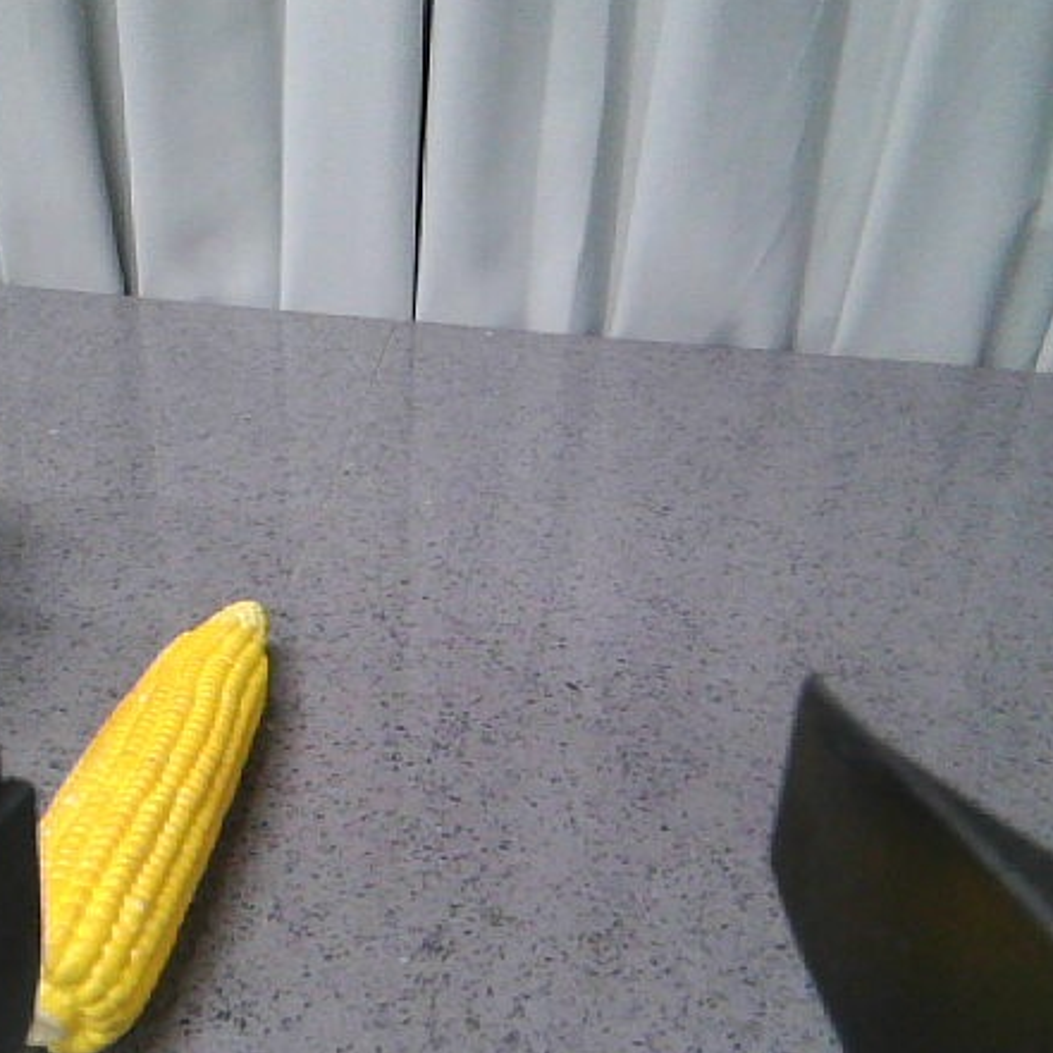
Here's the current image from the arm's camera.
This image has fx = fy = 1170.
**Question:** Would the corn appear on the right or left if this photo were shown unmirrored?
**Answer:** Left

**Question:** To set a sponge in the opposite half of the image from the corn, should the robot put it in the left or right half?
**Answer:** Right

